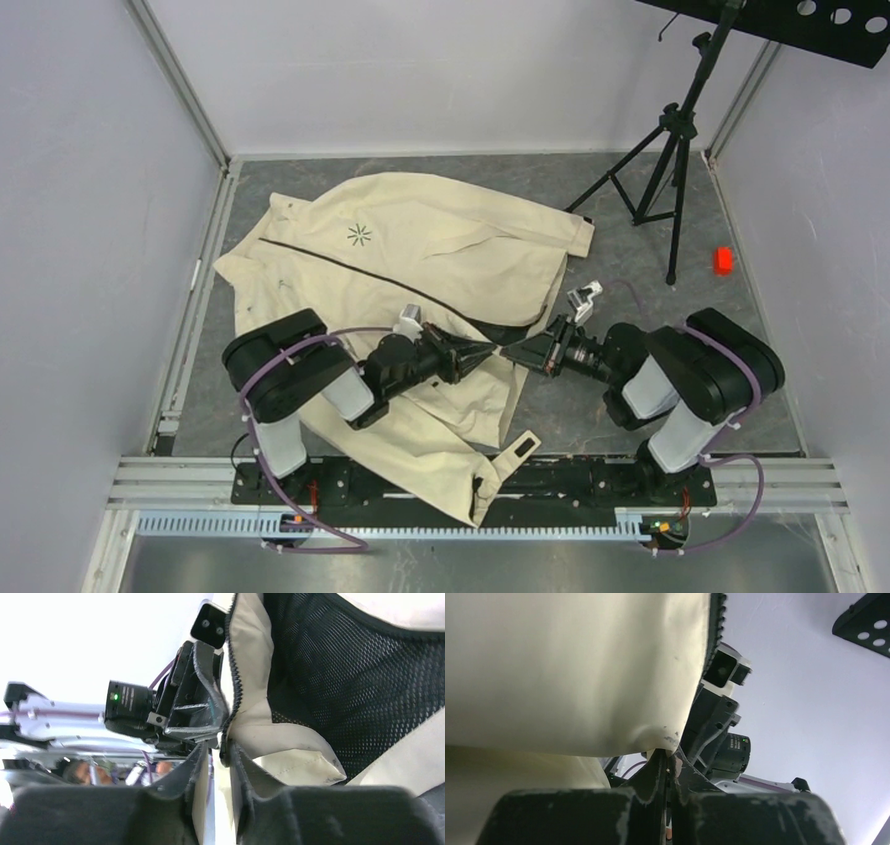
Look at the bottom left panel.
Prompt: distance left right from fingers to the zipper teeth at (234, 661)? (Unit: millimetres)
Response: 10 millimetres right.

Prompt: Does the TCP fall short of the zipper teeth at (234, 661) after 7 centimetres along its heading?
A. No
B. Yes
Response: A. No

